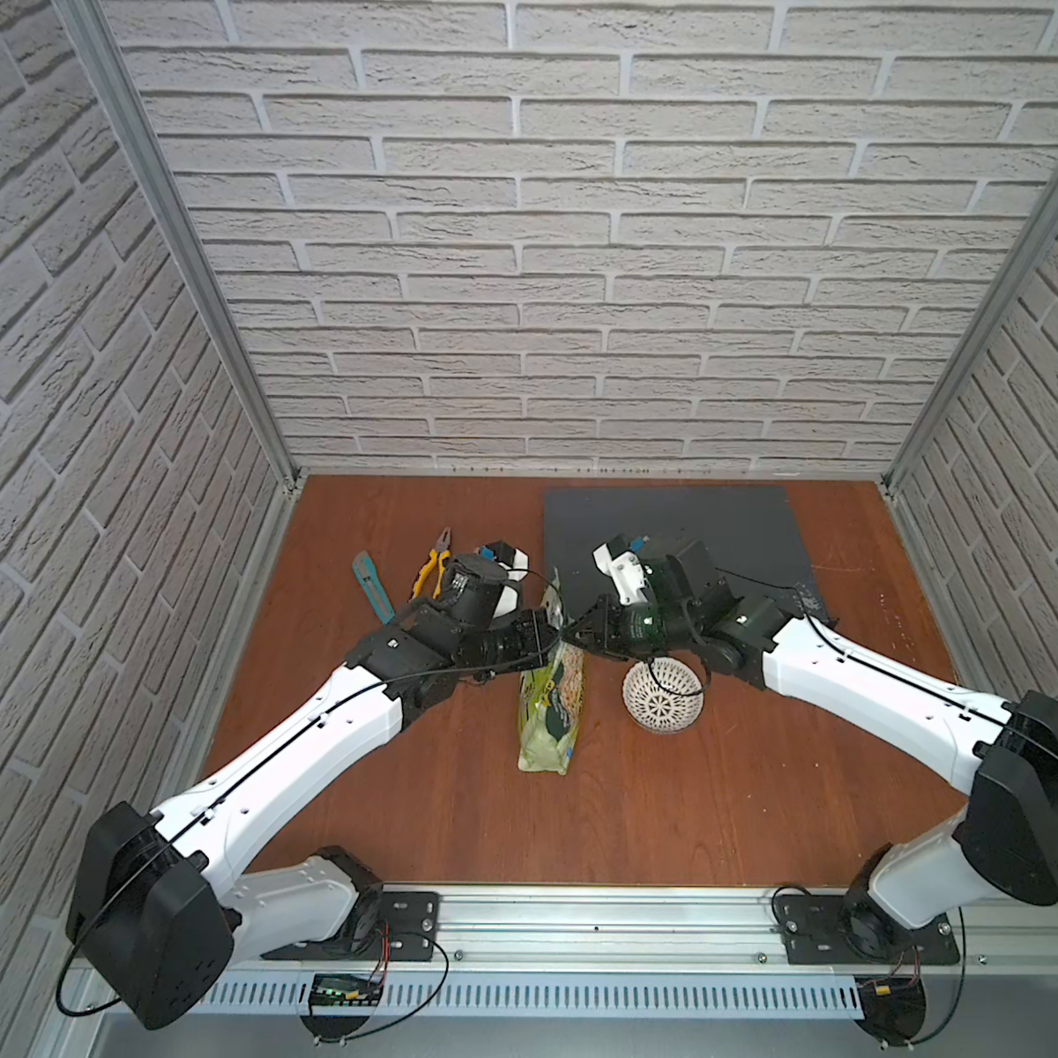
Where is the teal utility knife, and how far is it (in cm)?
(370, 577), 106.5 cm
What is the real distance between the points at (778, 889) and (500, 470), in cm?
84.0
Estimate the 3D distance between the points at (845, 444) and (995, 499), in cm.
28.8
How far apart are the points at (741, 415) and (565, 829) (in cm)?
76.4
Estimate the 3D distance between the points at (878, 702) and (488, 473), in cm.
89.7
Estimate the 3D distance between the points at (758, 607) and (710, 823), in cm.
38.3
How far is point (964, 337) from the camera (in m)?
1.025
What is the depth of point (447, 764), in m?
0.883
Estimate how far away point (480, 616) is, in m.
0.606
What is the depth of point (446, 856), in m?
0.815
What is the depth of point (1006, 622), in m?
0.970
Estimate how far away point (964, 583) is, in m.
1.070
